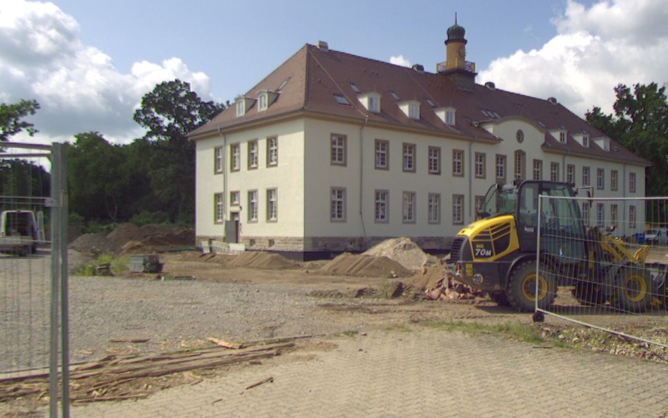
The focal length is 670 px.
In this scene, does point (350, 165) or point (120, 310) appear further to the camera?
point (350, 165)

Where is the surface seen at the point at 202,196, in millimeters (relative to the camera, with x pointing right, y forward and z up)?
(-11208, 57916, 957)

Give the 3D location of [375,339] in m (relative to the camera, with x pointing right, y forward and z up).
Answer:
(0.57, 9.01, -1.71)

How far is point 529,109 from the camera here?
71768 mm

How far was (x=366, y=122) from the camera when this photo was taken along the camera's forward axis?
49351 millimetres

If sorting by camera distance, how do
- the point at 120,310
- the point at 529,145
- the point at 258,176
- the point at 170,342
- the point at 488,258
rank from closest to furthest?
the point at 170,342, the point at 120,310, the point at 488,258, the point at 258,176, the point at 529,145

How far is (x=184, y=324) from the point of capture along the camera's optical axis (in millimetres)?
10042

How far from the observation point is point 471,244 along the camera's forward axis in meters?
12.7

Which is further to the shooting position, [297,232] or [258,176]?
[258,176]

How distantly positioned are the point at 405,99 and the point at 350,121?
32.7 ft

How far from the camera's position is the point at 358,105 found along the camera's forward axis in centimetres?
5135

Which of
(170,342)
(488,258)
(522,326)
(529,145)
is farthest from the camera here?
(529,145)

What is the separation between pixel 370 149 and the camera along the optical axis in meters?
50.3

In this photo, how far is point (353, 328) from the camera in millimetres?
9944

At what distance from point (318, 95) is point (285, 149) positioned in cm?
472

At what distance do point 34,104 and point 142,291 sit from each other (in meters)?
45.4

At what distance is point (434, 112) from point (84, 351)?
51871 millimetres

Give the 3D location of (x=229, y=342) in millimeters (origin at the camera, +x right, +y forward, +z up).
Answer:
(-1336, 8680, -1660)

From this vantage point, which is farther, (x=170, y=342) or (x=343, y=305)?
(x=343, y=305)

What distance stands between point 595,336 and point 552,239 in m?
4.02

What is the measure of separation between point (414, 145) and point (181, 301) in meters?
41.4

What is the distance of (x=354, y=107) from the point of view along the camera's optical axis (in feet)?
166

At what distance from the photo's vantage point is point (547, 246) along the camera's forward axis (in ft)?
42.0
